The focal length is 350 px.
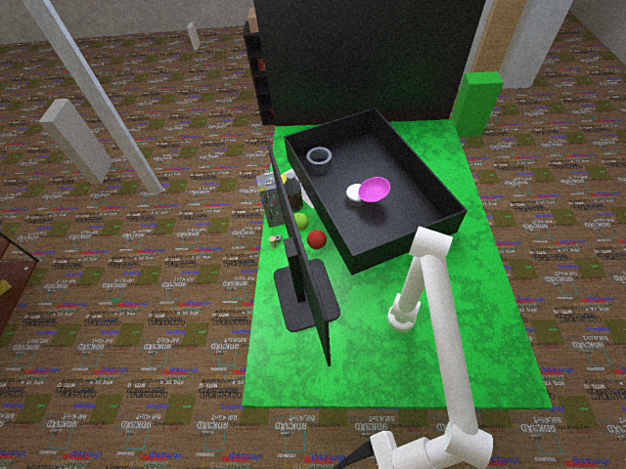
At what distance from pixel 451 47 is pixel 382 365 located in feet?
3.951

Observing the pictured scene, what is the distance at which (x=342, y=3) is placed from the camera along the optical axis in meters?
1.219

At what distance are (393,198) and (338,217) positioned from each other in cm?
22.0

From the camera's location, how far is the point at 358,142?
1472mm

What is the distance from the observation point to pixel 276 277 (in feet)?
3.648

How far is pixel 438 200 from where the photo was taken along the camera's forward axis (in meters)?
1.206

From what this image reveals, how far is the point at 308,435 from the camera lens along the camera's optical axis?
4.849ft

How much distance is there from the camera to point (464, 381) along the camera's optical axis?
24.08 inches

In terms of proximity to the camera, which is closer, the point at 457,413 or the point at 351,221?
the point at 457,413

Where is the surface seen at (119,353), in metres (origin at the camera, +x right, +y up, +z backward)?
(-0.968, -0.595, -1.731)

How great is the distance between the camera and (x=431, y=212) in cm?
123.5

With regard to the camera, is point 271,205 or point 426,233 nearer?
point 426,233

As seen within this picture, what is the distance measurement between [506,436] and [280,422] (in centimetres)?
94.8

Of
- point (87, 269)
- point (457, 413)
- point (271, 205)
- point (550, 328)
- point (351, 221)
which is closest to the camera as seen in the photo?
point (457, 413)

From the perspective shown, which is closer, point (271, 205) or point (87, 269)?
point (271, 205)

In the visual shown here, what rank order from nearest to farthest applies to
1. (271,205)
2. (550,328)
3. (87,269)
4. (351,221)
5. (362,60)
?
(271,205), (351,221), (362,60), (550,328), (87,269)

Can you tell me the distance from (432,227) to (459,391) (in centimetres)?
56.8

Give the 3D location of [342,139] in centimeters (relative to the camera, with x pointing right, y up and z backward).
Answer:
(12.7, 40.5, -146.8)

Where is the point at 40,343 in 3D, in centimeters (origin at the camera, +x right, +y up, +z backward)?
(-140.7, -56.3, -178.5)

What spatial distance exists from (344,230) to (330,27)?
759 mm

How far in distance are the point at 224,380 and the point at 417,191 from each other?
47.89 inches

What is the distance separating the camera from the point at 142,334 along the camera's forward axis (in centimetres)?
178.0

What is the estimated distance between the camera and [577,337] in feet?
5.396
